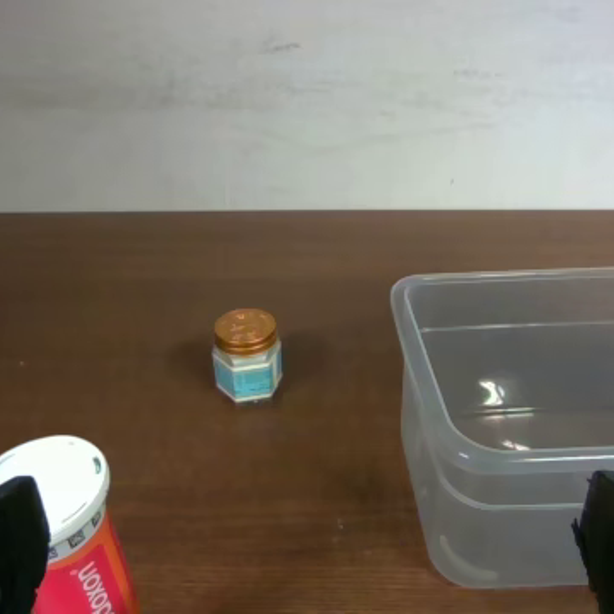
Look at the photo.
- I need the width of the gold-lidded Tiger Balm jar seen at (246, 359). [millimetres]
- Approximately 41 mm
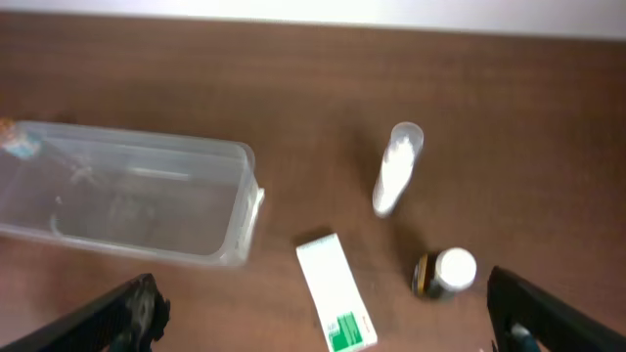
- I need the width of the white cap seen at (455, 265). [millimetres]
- Approximately 33 mm
